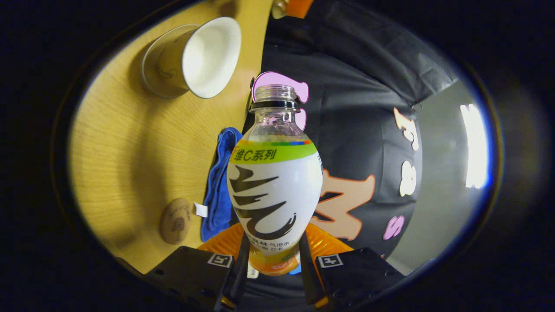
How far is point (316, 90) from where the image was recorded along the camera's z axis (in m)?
0.698

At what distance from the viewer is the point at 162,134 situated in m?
0.130

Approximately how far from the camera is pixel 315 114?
0.656 metres

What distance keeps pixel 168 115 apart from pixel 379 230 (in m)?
0.974

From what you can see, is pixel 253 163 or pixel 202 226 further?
pixel 202 226

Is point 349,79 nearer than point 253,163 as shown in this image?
No

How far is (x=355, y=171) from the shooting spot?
58.5 centimetres

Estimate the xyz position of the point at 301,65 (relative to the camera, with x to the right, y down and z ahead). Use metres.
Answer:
(0.149, -0.691, 0.699)

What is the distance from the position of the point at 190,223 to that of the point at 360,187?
0.676m

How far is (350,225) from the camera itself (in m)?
0.524

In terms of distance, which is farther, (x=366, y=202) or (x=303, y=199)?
(x=366, y=202)

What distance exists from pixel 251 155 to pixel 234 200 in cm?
3.2

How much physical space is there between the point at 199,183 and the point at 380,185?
0.792 metres

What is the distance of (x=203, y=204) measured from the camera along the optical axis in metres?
0.312

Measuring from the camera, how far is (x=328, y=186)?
1.822 ft

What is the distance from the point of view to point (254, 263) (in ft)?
0.312

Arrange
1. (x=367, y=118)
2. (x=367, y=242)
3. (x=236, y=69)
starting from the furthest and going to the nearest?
(x=367, y=118)
(x=367, y=242)
(x=236, y=69)

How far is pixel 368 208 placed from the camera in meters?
0.555

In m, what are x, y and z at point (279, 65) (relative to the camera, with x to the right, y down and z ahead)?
(0.007, -0.671, 0.693)

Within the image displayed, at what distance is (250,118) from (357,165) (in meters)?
0.562

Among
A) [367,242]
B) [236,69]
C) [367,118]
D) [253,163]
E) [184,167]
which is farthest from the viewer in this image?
[367,118]

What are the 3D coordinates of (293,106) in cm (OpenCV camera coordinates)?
(0.9, -3.7, 8.0)

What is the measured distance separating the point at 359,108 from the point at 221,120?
77.1 cm
